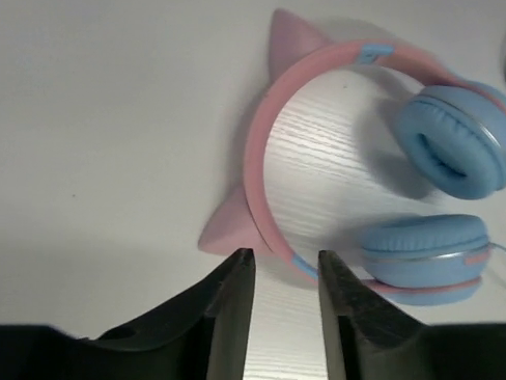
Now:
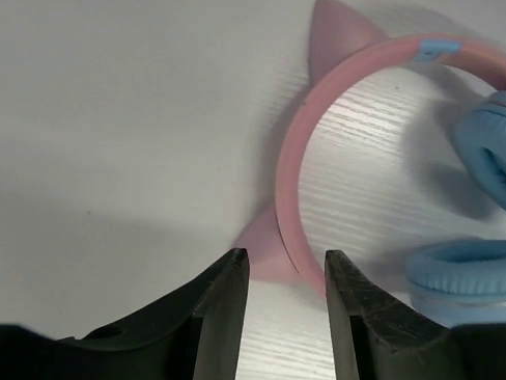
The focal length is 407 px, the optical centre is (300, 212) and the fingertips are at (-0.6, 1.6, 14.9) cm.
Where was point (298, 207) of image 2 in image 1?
[263, 186]
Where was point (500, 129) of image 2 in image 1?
[428, 113]
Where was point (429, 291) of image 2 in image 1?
[379, 253]
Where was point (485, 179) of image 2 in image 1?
[422, 163]
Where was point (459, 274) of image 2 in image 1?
[402, 236]
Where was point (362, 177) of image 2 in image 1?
[317, 163]
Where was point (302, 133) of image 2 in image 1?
[265, 124]
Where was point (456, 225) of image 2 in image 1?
[400, 204]
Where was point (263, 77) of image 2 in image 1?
[229, 76]
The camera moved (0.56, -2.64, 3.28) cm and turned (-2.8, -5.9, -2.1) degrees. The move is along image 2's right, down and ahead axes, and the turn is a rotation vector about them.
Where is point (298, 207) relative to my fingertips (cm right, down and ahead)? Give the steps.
Same point in image 1: (263, 186)
Lens distortion: small
Without the rotation = (263, 186) rotated by (2.8, 5.9, 2.1) degrees = (306, 166)
Disparity in y = 166 - 207 = -41 px
Pixels from centre = 166 - 212 = -46 px
Depth = (focal length * move down - pixels from centre * move ahead) / disparity = (407 * (-2.64) - (-46) * 3.28) / (-41) = (-1074.48 - (-150.88)) / (-41) = -923.6 / (-41) = 22.5 cm
Right of the camera = (x - centre x) * depth / focal length = (298 - 300) * 22.5 / 407 = -0.1 cm
Down from the camera = (y - centre y) * depth / focal length = (207 - 212) * 22.5 / 407 = -0.3 cm
Offset = (right, down, depth) - fingertips = (-0.1, -0.3, 22.5) - (-0.6, 1.6, 14.9) = (0.5, -1.9, 7.6) cm
Between the fingers? no
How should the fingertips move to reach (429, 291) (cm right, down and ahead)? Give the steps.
Same point in image 1: (379, 253)
Lens distortion: small
Without the rotation = (379, 253) rotated by (2.8, 5.9, 2.1) degrees = (422, 237)
Disparity in y = 237 - 291 = -54 px
Pixels from centre = 237 - 212 = 25 px
Depth = (focal length * move down - pixels from centre * move ahead) / disparity = (407 * (-2.64) - 25 * 3.28) / (-54) = (-1074.48 - 82) / (-54) = -1156.48 / (-54) = 21.4 cm
Right of the camera = (x - centre x) * depth / focal length = (429 - 300) * 21.4 / 407 = 6.8 cm
Down from the camera = (y - centre y) * depth / focal length = (291 - 212) * 21.4 / 407 = 4.2 cm
Offset = (right, down, depth) - fingertips = (6.8, 4.2, 21.4) - (-0.6, 1.6, 14.9) = (7.4, 2.6, 6.5) cm
Between the fingers? no
